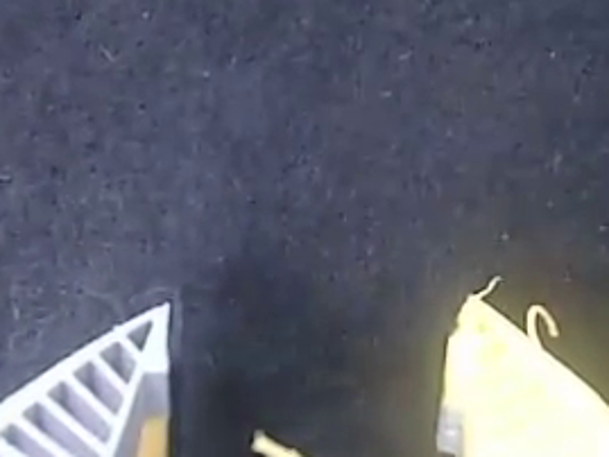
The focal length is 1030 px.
In this image, the depth of pixel 582,89 is roughly 14.3 cm.
distance from pixel 582,89 to pixel 245,365 is roughly 6.0 cm
The distance from the camera to pixel 193,290 comes out to 14.2 cm.
The scene depth at pixel 440,134 is 14.3 cm.
The camera sees pixel 263,403 at a depth of 14.3 cm.
The real-world distance between pixel 485,123 and pixel 193,290 is approximately 4.7 cm.
The vector from pixel 440,134 to pixel 263,403 has a length of 4.4 cm.
